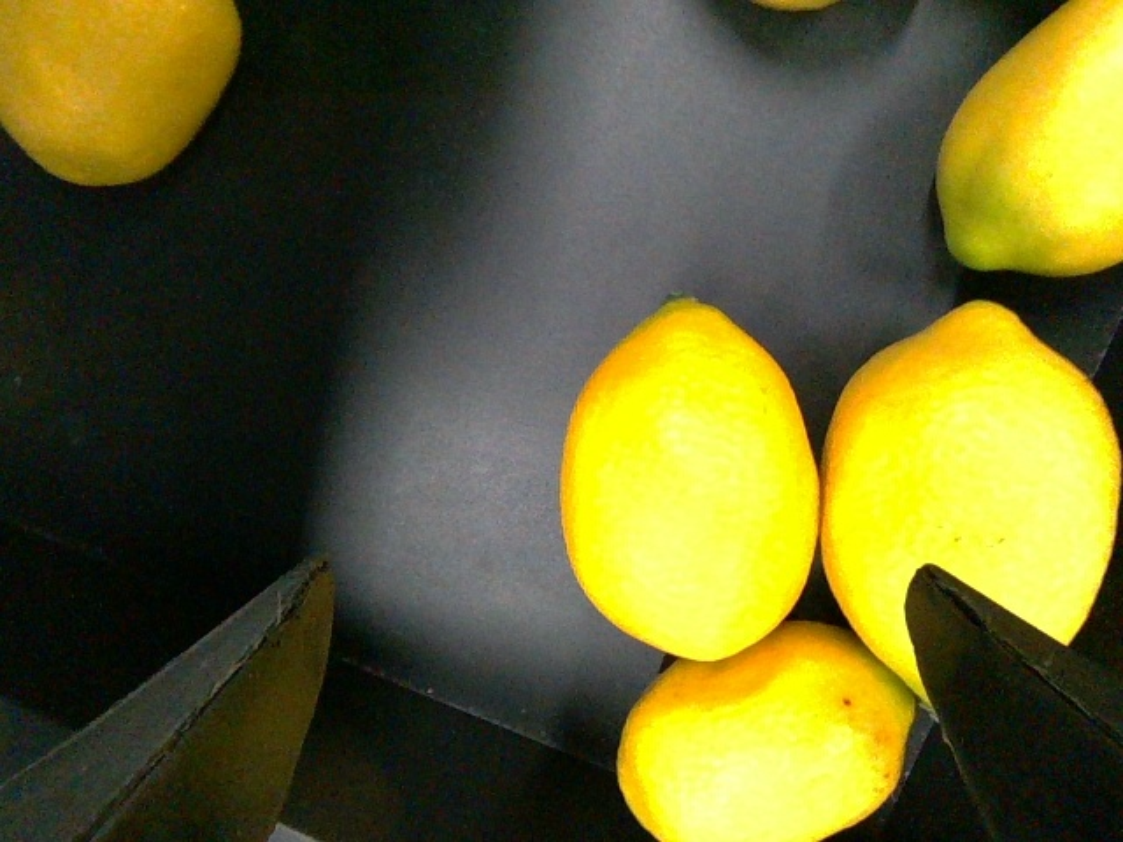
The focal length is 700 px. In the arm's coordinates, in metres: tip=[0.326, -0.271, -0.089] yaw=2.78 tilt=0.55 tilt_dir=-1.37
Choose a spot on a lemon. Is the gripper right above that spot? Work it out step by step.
Lemon: at (688, 463)
Going straight down, the gripper lands at: (671, 520)
Offset right in the image ≈ 0.003 m
Offset up in the image ≈ 0.012 m
Image right, in the arm's axes = (cos(yaw), sin(yaw)) = (cos(2.78), sin(2.78)) = (-0.935, 0.354)
Image up, in the arm's axes = (-sin(yaw), cos(yaw)) = (-0.354, -0.935)
Move = offset right × image right + offset up × image up = 0.003 × (-0.935, 0.354) + 0.012 × (-0.354, -0.935) = (-0.007, -0.010) m
New position = tip + move = (0.326, -0.271) + (-0.007, -0.010) = (0.319, -0.281) m
Distance to move = √((-0.007)² + (-0.010)²) = 0.012 m
Lined up (within 0.02 m)? 0.012 < 0.02, so yes
